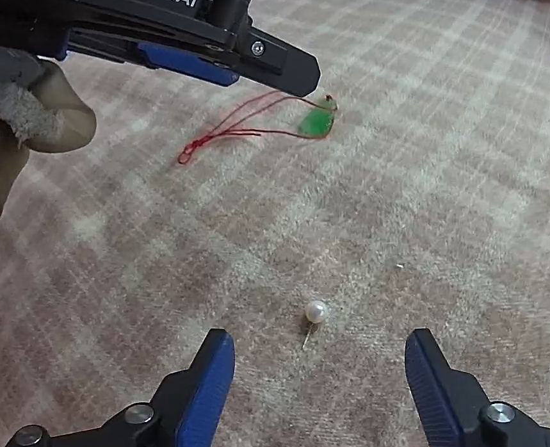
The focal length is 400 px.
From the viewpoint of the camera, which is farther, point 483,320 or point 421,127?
point 421,127

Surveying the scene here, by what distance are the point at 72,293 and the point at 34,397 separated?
2.34 inches

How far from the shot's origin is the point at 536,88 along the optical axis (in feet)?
0.693

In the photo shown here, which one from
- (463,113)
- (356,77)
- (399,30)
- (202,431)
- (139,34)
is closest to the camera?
(202,431)

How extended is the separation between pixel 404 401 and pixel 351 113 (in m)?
0.161

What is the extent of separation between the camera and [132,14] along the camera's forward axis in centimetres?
8.3

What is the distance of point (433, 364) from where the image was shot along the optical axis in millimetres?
88

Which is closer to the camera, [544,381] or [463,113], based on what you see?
[544,381]

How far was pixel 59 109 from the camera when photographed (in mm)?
120

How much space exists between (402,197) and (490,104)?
9.7 centimetres

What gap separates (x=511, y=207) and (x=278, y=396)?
135 mm

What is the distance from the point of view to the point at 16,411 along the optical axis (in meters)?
0.154

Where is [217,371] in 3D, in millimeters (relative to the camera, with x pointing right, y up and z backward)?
(-16, -39, -99)

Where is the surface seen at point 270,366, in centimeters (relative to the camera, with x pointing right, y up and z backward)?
(-0.3, -5.5, -14.6)

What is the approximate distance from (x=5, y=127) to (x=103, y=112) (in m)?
0.182

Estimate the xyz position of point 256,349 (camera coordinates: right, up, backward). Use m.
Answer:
(-0.008, -0.050, -0.151)

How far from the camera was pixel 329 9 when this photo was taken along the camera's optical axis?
0.316 m

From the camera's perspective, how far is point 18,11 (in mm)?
85

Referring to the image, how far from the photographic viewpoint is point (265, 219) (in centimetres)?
18.8

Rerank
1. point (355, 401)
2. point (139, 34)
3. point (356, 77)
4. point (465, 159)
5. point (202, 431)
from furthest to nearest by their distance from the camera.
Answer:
point (356, 77) > point (465, 159) > point (355, 401) > point (139, 34) > point (202, 431)

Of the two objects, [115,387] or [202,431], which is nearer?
[202,431]

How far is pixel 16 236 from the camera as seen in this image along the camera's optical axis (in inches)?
8.85

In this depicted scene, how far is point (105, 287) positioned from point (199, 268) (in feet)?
0.173
